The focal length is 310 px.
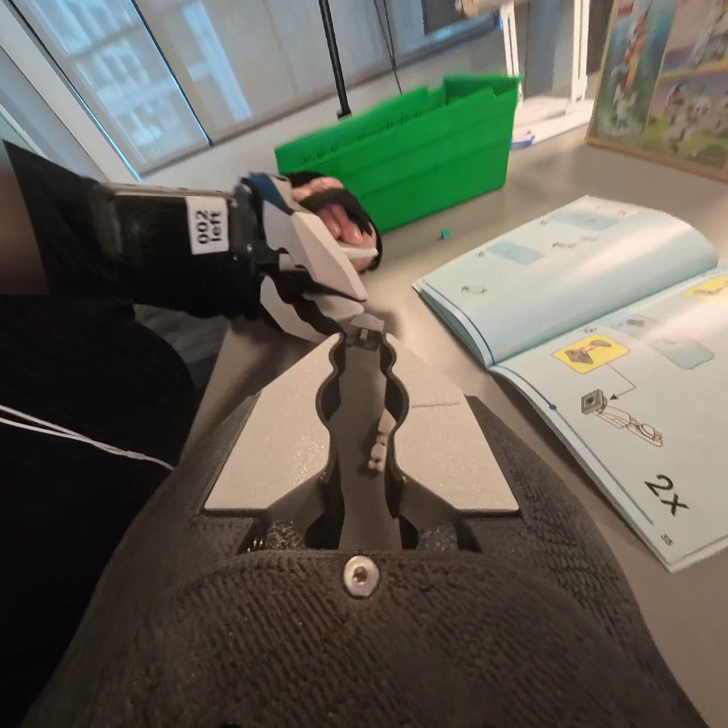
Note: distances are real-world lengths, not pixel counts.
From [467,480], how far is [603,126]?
19.64 inches

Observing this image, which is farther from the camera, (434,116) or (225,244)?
(434,116)

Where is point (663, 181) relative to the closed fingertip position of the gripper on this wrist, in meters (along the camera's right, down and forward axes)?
(0.286, -0.161, 0.138)

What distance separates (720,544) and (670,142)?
1.220 feet

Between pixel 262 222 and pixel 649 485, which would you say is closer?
pixel 649 485

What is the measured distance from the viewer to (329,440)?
80 millimetres

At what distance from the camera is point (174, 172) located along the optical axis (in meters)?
2.516

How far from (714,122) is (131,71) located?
10.705 feet

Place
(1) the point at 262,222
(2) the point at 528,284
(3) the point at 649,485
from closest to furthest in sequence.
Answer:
(3) the point at 649,485 < (1) the point at 262,222 < (2) the point at 528,284

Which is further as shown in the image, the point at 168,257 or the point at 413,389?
the point at 168,257

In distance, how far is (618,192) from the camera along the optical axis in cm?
30.2

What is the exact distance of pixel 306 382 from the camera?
0.101 metres

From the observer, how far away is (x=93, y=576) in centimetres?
17.8

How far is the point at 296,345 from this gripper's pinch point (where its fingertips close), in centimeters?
14.8

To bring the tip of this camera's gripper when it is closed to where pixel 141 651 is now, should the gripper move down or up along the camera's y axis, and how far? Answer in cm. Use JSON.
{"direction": "down", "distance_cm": 5.4}

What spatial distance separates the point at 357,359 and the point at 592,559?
0.205m

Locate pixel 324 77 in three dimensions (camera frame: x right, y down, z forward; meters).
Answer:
(-0.286, -2.088, 2.223)

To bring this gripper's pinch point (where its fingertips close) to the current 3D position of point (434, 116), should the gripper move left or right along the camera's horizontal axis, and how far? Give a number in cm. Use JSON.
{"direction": "right", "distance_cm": 7.1}

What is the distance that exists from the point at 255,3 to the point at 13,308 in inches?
115.39

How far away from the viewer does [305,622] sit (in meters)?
0.045

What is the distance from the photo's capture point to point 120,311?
0.894 ft

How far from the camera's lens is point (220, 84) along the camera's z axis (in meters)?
2.217

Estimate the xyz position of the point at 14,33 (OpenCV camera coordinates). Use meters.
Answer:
(-2.214, -2.089, 1.933)

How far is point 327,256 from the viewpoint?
0.492 ft

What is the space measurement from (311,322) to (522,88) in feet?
10.504

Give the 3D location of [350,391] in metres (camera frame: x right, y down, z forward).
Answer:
(-0.010, 0.021, 0.230)

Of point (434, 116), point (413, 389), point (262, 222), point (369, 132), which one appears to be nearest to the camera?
point (413, 389)
